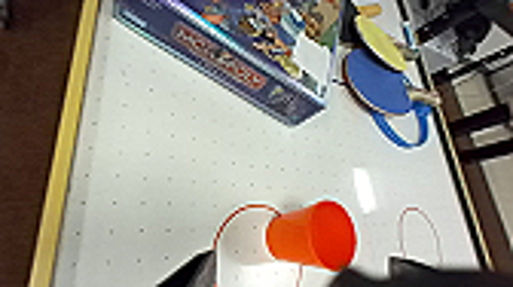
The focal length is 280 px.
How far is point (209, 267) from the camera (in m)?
0.108
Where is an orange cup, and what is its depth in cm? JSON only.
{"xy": [309, 233], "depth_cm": 27.1}
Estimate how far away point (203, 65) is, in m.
0.355
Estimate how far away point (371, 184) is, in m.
0.485
